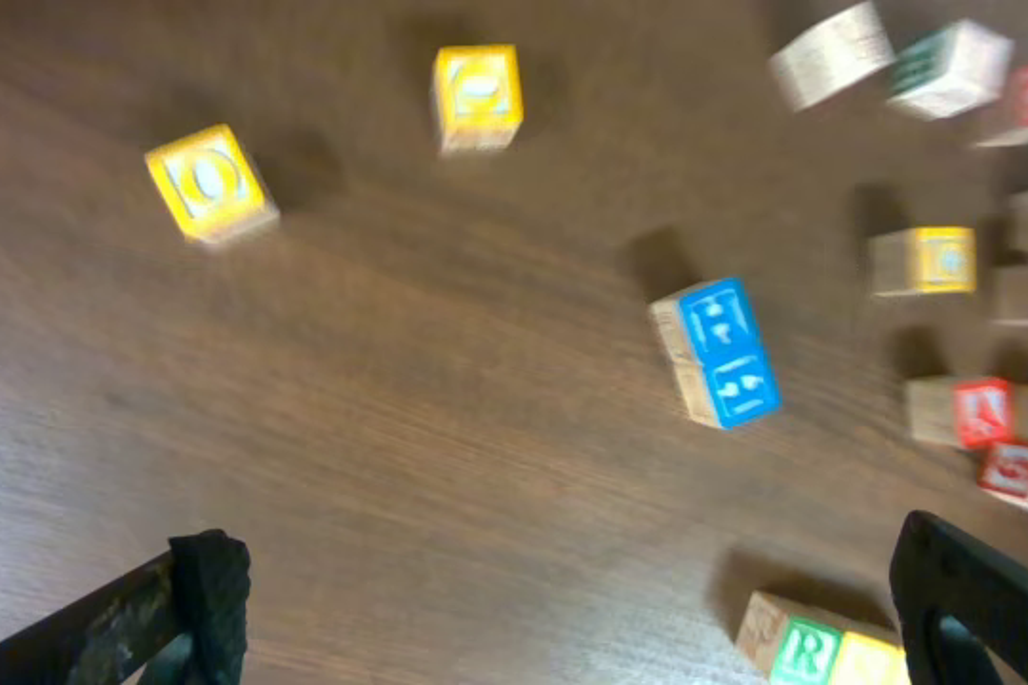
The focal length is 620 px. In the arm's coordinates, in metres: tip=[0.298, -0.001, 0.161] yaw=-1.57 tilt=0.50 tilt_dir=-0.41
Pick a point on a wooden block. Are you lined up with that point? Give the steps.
Wooden block: at (950, 75)
Spot straight below the gripper: (459, 421)
Error right in the image ≈ 0.228 m
Error up in the image ≈ 0.163 m
Image right, in the arm's axes = (cos(yaw), sin(yaw)) = (cos(-1.57), sin(-1.57)) = (0.001, -1.000)
Image up, in the arm's axes = (-sin(yaw), cos(yaw)) = (1.000, 0.001)
Move = error right × image right + error up × image up = 0.228 × (0.001, -1.000) + 0.163 × (1.000, 0.001) = (0.163, -0.228) m
Goal = tip + move = (0.298, -0.001) + (0.163, -0.228) = (0.461, -0.229) m
Length of the move = √(0.163² + (-0.228)²) = 0.280 m
Lined up (within 0.02 m)? 0.280 ≥ 0.02, so no
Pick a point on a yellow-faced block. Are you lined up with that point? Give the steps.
Yellow-faced block: at (945, 263)
Spot straight below the gripper: (459, 421)
Error right in the image ≈ 0.225 m
Error up in the image ≈ 0.073 m
Image right, in the arm's axes = (cos(yaw), sin(yaw)) = (cos(-1.57), sin(-1.57)) = (0.001, -1.000)
Image up, in the arm's axes = (-sin(yaw), cos(yaw)) = (1.000, 0.001)
Move = error right × image right + error up × image up = 0.225 × (0.001, -1.000) + 0.073 × (1.000, 0.001) = (0.073, -0.225) m
Goal = tip + move = (0.298, -0.001) + (0.073, -0.225) = (0.371, -0.226) m
Length of the move = √(0.073² + (-0.225)²) = 0.237 m
Lined up (within 0.02 m)? 0.237 ≥ 0.02, so no
